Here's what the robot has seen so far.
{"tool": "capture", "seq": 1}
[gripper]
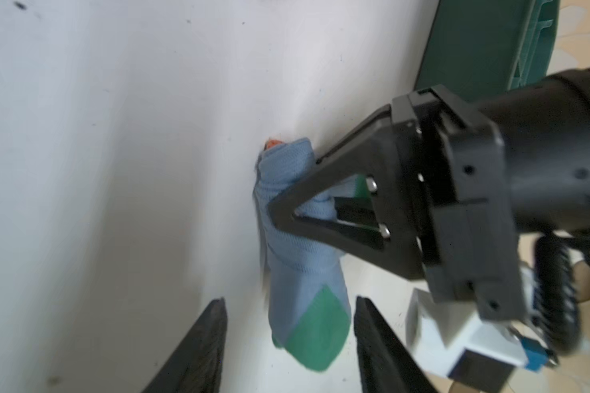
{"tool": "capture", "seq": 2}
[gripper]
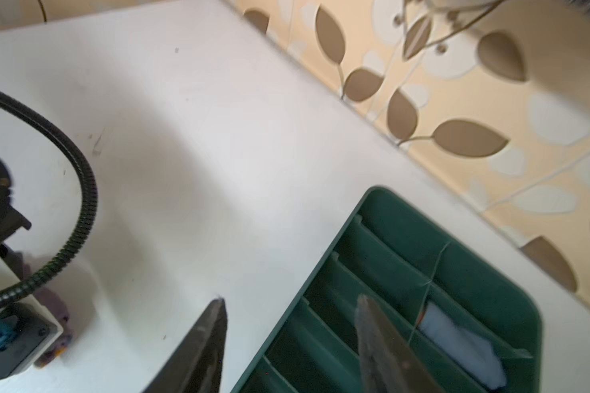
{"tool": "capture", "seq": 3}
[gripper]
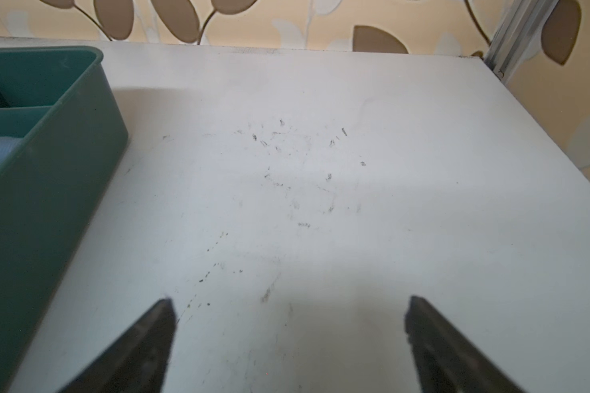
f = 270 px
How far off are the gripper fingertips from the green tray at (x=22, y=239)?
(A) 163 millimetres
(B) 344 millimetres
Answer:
A
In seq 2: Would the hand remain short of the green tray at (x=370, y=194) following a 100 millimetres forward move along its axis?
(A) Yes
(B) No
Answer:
A
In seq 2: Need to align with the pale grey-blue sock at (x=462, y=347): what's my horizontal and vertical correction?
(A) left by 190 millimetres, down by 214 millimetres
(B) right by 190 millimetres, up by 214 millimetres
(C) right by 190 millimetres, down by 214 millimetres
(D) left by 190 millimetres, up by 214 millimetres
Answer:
C
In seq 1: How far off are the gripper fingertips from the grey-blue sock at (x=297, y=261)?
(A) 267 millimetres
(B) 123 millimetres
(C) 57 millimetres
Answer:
C
